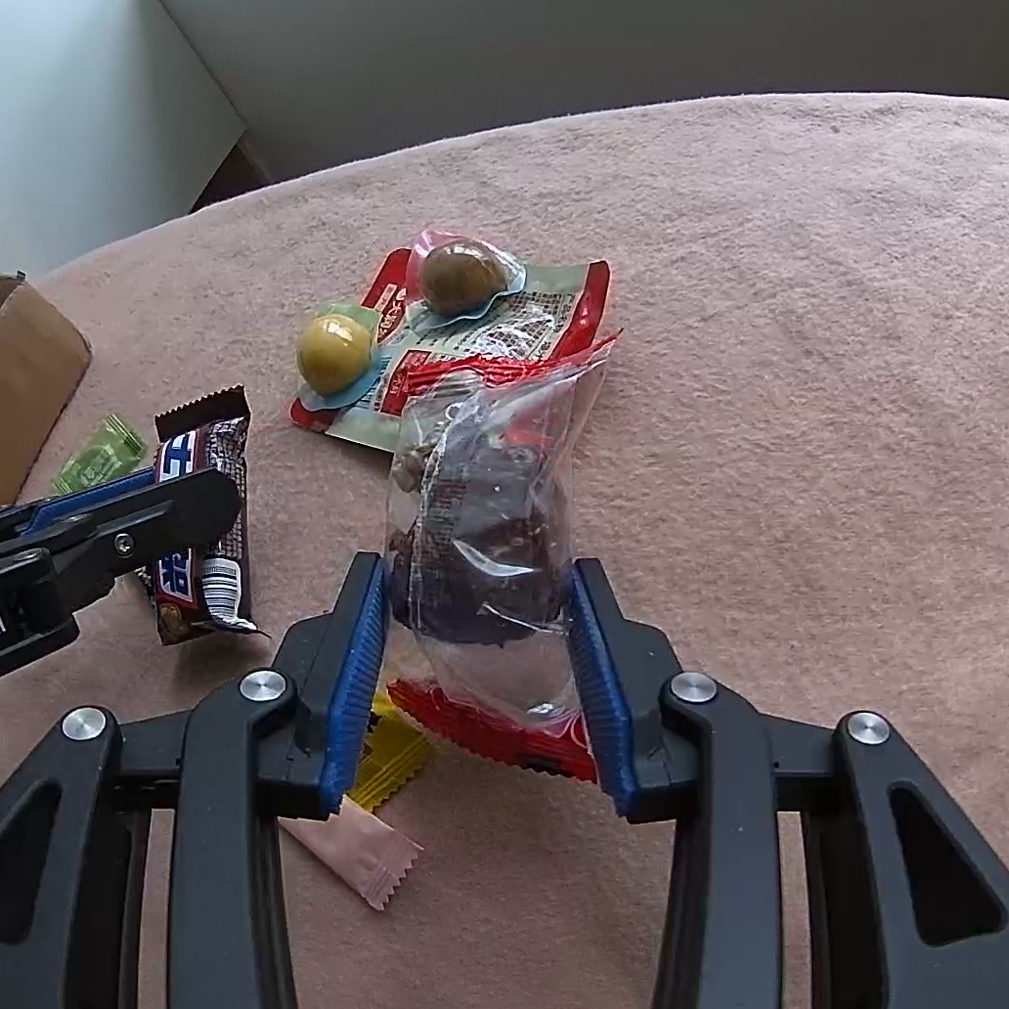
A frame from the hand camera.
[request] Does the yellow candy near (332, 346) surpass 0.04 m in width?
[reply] nope
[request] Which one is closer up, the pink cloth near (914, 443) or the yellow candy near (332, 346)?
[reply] the pink cloth
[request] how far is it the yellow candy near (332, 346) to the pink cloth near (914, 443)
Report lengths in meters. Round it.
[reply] approx. 0.17 m
